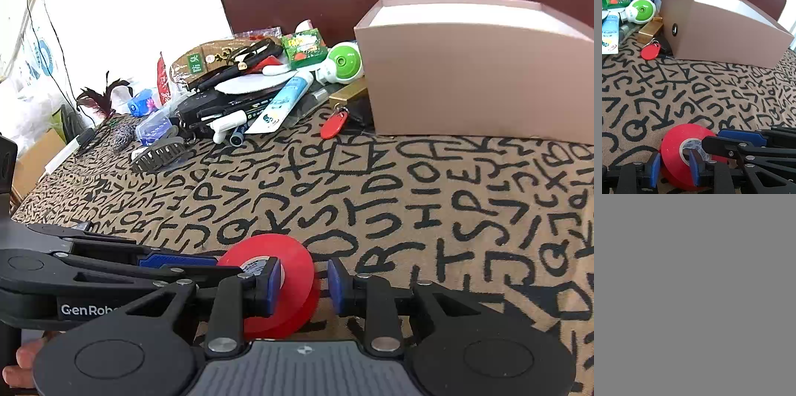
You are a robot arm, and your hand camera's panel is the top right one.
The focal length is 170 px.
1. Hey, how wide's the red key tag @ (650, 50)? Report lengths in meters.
roughly 0.035 m
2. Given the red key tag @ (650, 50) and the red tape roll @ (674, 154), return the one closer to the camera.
the red tape roll
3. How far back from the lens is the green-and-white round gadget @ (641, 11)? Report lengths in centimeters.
roughly 32.0 cm
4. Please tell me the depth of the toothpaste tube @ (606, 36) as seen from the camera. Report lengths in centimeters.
roughly 25.9 cm
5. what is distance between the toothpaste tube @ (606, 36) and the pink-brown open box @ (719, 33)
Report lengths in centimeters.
roughly 20.3 cm
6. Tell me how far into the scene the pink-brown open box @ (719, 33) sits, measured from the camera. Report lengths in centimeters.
roughly 28.8 cm
